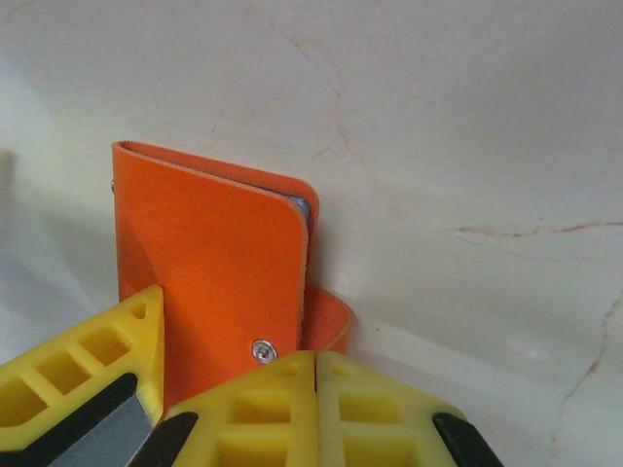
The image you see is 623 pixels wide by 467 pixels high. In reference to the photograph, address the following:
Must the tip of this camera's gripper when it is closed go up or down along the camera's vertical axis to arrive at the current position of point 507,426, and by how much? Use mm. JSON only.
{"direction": "down", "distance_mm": 18}

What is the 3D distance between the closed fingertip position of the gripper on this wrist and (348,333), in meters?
0.021

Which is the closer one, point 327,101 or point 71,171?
point 327,101

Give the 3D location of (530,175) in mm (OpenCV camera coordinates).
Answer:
(49, -13, 84)

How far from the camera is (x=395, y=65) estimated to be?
89mm

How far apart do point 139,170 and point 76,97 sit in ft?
0.162

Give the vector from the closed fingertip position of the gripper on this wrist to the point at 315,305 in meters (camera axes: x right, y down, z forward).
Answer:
(0.000, -0.012, 0.018)

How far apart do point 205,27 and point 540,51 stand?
8.4 centimetres

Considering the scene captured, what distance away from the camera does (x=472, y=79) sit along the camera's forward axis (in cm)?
8.3

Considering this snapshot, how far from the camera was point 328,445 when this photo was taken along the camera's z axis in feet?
0.183

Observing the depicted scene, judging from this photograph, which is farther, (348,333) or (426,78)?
(348,333)

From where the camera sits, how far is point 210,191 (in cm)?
10.3

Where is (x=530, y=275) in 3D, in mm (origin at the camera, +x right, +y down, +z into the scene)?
(52, 10, 89)

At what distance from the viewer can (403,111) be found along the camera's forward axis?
0.298 ft

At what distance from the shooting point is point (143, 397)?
0.097 m

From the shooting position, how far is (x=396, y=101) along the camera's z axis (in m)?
0.091

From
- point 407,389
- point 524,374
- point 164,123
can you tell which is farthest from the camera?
point 164,123

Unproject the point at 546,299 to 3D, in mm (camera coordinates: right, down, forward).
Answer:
(56, 15, 89)

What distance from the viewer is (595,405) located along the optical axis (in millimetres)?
91

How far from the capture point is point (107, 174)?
13.9cm

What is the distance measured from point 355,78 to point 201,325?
0.084 m

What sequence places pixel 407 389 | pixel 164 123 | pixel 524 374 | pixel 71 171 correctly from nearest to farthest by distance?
pixel 407 389, pixel 524 374, pixel 164 123, pixel 71 171

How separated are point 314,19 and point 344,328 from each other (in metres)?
0.082

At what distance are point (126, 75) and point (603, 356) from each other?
0.154 m

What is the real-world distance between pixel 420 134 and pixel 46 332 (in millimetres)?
199

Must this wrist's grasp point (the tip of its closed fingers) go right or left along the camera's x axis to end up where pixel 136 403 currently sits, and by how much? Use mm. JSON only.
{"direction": "left", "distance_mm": 45}

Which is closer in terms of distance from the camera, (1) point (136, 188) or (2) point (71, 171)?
(1) point (136, 188)
